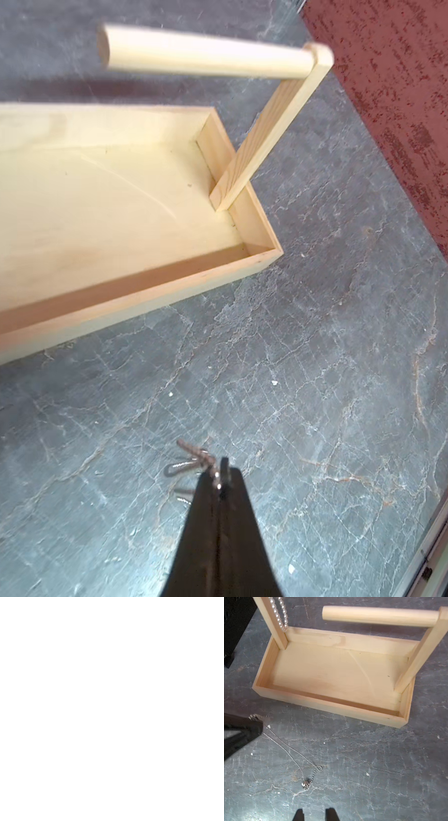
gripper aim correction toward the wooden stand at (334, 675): Right 4.1 centimetres, then up 3.9 centimetres.
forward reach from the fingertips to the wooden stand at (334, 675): 28.6 centimetres.
